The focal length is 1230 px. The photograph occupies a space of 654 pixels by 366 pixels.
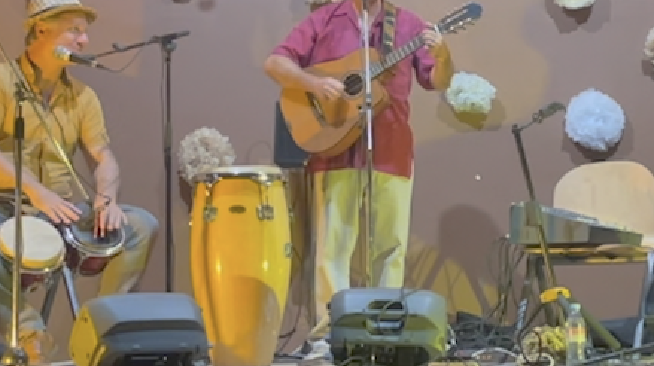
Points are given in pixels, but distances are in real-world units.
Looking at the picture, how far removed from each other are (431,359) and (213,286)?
835 millimetres

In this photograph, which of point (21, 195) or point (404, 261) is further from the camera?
point (404, 261)

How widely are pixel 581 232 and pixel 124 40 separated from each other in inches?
89.2

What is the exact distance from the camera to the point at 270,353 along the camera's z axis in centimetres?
391

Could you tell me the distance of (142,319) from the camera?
322 centimetres

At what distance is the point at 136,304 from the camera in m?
3.27

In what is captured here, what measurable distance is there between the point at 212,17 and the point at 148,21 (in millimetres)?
285

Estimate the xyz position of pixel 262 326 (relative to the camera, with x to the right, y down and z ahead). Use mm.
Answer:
(-201, 451, 3886)

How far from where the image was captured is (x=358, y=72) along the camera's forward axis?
4.76 m

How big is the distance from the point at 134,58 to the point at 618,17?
7.18ft

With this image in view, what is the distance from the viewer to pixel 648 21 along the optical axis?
216 inches

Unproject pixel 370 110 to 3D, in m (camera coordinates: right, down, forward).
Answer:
(0.15, -0.25, 4.19)

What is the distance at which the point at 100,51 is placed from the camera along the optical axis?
5.48m

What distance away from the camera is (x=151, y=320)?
3.23 metres

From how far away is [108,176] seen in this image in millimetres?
4817

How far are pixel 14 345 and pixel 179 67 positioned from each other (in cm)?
219

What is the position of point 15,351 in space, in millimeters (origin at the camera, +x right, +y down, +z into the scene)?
(-882, 479, 3535)

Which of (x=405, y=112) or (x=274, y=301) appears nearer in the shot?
(x=274, y=301)

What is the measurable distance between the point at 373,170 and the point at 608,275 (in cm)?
134

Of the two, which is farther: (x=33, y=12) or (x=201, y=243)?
(x=33, y=12)

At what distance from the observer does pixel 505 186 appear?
5473mm
